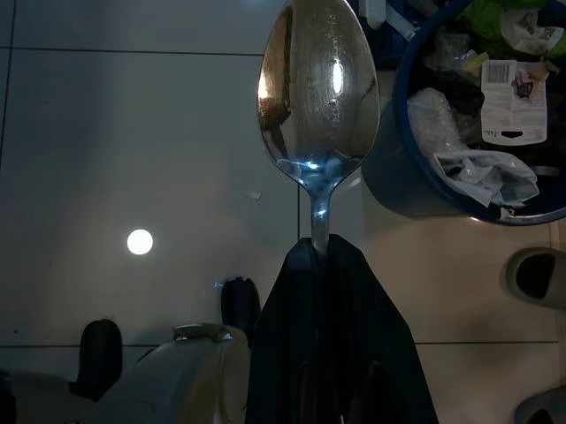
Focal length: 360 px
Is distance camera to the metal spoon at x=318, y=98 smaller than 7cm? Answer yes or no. no
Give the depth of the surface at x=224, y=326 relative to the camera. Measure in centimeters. 36.2cm
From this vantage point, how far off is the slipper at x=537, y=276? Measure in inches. 25.3in
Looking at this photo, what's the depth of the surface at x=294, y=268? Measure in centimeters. 8.5cm
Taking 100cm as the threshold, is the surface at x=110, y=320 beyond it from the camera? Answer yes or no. no
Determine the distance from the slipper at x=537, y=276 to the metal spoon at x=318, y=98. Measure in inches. 27.8in
